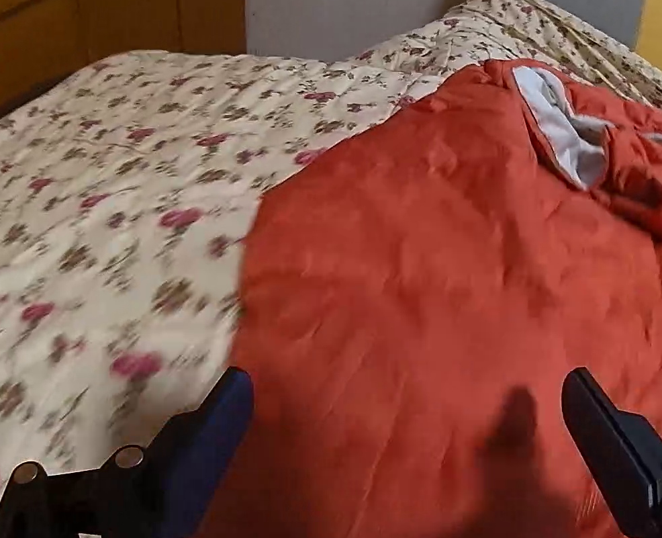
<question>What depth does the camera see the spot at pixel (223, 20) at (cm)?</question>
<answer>About 131.7 cm from the camera.</answer>
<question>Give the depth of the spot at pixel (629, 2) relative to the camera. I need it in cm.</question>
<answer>Roughly 64.7 cm.</answer>
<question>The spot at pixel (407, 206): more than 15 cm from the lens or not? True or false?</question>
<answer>True.</answer>
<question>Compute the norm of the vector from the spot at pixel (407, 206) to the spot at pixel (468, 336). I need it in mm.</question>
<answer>It comes to 73 mm.</answer>
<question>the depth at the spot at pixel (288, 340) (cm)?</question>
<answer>Maybe 16.2 cm.</answer>
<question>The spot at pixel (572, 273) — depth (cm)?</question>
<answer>The spot at pixel (572, 273) sits about 19.2 cm away.</answer>
